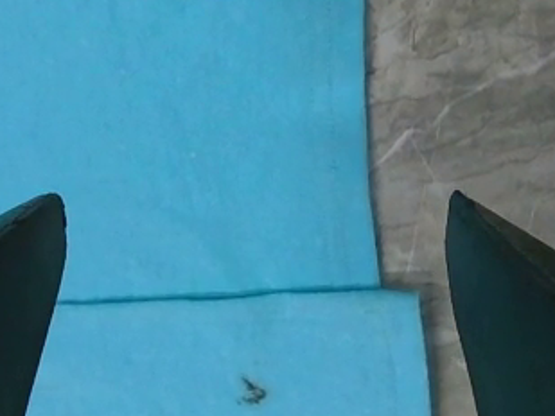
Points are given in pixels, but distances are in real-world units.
I want to know how far pixel <221, 4> is from pixel <338, 131>. ~59 mm
Estimate the distance between the camera and pixel <338, 131>. ~241 mm
Where along the depth axis is pixel <85, 164>, counting from the camera? ~266 mm
camera to pixel <369, 173> distance pls ~244 mm
distance camera pixel <252, 361> ~278 mm
How much distance separates the camera from pixel <184, 47>? ~243 mm
